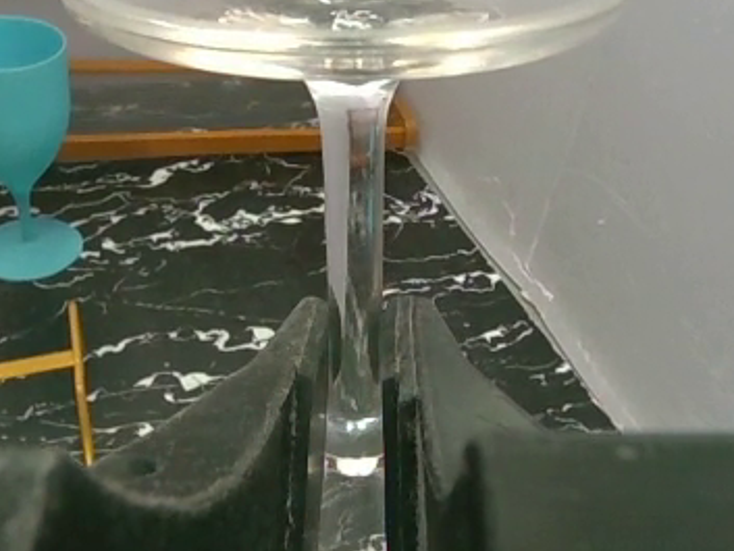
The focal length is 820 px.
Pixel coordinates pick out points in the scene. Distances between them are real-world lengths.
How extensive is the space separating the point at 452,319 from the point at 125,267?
0.246m

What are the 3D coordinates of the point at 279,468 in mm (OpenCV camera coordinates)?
(-8, 18, 77)

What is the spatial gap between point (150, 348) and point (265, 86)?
0.400m

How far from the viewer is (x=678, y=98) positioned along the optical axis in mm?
486

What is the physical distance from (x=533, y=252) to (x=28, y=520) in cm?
63.6

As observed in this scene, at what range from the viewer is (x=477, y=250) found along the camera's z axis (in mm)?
682

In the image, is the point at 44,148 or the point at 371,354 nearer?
the point at 371,354

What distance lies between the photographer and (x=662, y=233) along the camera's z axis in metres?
0.514

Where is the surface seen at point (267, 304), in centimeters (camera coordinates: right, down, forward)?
(-7.2, 2.0, 60.1)

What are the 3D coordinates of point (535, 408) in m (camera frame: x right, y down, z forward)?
(0.113, 0.089, 0.550)

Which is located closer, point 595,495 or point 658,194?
point 595,495

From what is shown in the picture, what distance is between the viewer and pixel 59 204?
67.0 cm

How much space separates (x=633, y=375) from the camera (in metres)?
0.552

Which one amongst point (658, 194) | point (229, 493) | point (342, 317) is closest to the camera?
point (229, 493)

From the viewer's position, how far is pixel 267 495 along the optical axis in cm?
6.8

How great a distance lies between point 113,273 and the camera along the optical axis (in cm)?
61.0

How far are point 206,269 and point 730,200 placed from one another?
0.372 meters

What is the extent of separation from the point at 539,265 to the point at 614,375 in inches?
4.52

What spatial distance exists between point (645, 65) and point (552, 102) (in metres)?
0.104

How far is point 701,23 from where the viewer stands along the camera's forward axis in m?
0.461

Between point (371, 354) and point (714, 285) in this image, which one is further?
point (714, 285)

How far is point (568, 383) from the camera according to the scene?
573 millimetres

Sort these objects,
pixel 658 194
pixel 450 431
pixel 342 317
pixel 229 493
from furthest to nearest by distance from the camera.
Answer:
pixel 658 194 → pixel 342 317 → pixel 450 431 → pixel 229 493
